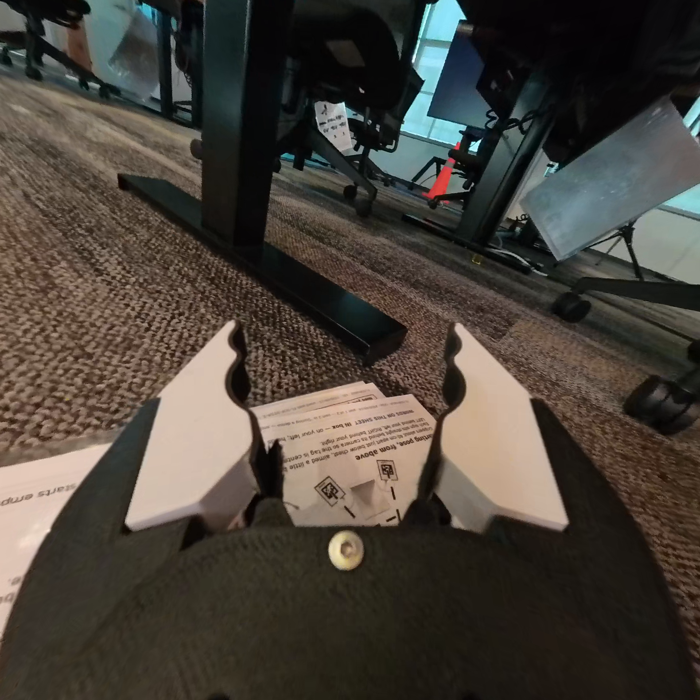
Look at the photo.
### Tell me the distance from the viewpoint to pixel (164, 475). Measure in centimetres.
6.6

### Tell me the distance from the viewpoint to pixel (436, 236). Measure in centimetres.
119.2

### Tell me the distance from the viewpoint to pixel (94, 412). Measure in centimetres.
17.2

